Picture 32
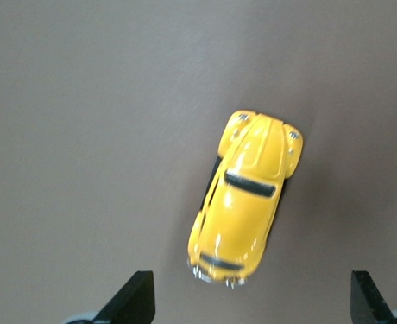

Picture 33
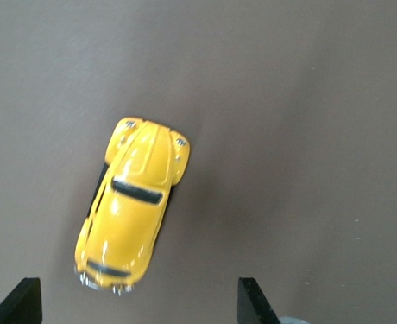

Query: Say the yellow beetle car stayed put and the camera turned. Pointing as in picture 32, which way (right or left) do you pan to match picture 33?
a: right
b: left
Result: a: right
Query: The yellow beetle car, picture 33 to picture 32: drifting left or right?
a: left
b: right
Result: b: right
